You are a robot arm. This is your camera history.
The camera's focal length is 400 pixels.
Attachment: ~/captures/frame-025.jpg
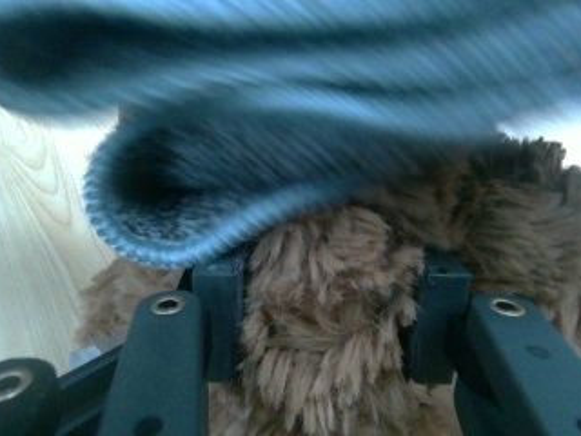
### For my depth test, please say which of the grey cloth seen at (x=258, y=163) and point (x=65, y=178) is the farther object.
point (x=65, y=178)

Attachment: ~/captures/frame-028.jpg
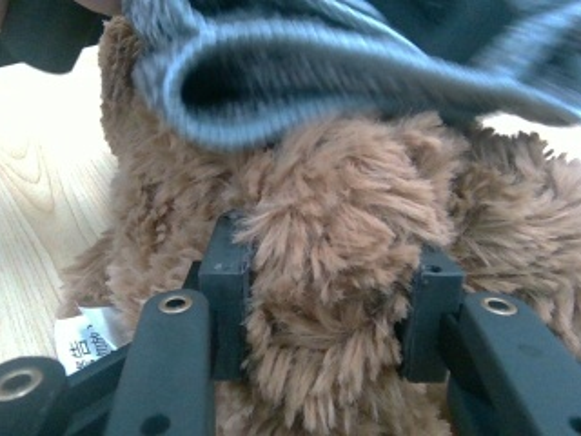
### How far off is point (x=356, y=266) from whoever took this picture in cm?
7.3

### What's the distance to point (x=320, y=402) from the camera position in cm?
7.3

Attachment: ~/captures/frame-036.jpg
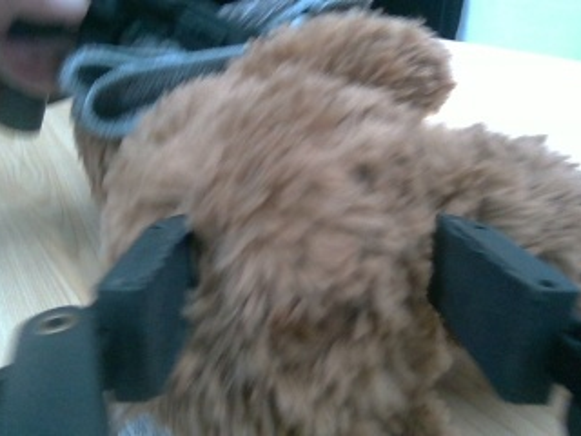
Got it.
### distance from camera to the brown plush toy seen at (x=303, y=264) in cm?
8.1

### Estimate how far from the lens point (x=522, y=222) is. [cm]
9.6

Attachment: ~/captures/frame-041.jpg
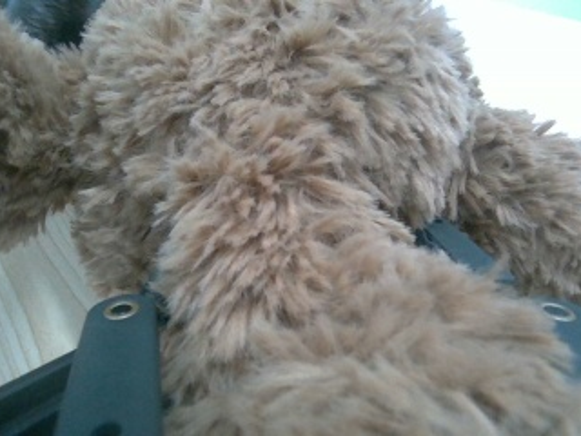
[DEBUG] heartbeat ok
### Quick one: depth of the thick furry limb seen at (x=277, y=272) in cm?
7.4

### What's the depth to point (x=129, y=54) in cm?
8.9

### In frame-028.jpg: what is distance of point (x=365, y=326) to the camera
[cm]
7.6

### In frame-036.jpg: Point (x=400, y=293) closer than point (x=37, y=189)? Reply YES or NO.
YES

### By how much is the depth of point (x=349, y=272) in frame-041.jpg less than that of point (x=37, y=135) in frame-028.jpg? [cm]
23.6

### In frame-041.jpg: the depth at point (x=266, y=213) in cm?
7.8

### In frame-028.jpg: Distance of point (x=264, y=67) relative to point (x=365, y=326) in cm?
6.8

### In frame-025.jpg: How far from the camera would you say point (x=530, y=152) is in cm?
9.4

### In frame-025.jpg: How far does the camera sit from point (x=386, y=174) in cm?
7.9

